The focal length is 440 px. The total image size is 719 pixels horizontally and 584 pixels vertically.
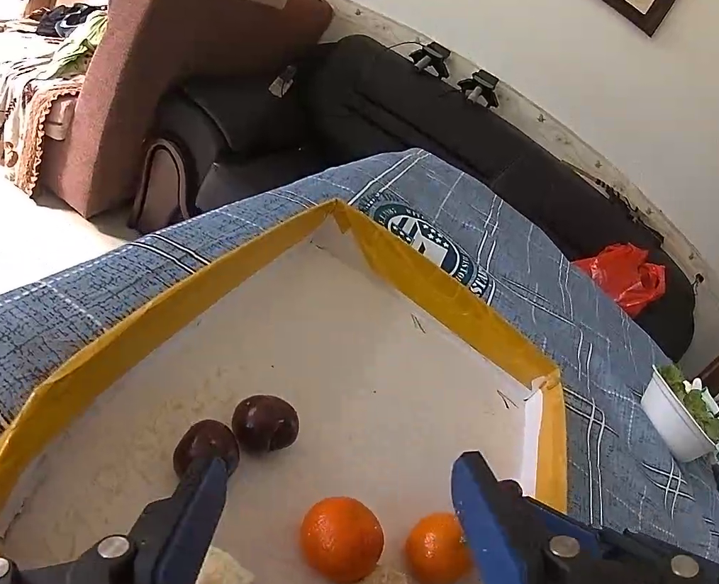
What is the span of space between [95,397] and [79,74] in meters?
1.65

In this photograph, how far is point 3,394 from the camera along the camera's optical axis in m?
0.13

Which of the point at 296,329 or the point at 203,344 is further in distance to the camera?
the point at 296,329

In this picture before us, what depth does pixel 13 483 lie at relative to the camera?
9.9 cm

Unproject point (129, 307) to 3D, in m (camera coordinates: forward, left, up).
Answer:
(0.197, 0.114, -0.006)

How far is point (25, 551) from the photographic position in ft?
0.32

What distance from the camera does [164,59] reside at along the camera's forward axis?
1037 millimetres

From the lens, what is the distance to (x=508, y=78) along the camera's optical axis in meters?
1.53

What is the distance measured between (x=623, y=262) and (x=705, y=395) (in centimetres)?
70.5

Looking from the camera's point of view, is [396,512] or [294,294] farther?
[294,294]

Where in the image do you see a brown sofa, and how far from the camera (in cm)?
(201, 65), 117.2 cm

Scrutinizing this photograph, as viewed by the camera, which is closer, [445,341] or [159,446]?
[159,446]

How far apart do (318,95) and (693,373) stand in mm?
2022

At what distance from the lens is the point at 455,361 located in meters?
0.32

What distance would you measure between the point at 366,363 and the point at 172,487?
0.15 meters

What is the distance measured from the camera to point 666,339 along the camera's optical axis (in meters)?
1.39

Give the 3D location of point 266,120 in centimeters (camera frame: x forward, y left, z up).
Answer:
(129.0, 28.4, 55.1)

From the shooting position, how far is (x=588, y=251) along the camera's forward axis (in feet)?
4.75
